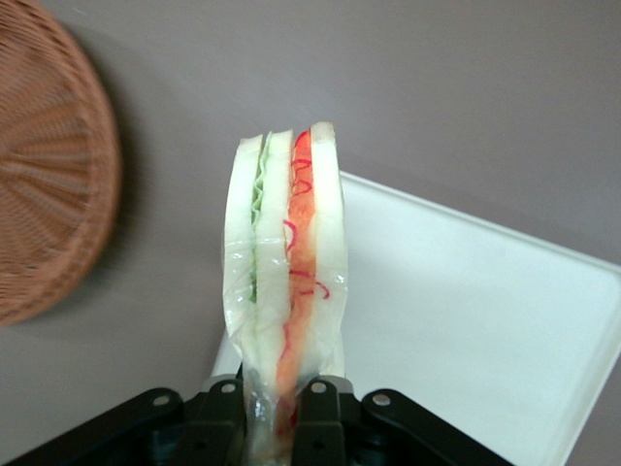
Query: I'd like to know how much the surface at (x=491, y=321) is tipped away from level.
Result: 0°
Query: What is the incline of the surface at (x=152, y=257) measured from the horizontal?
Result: 0°
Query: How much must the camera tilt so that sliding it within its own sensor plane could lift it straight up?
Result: 82°
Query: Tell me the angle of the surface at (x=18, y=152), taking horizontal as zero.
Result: 2°
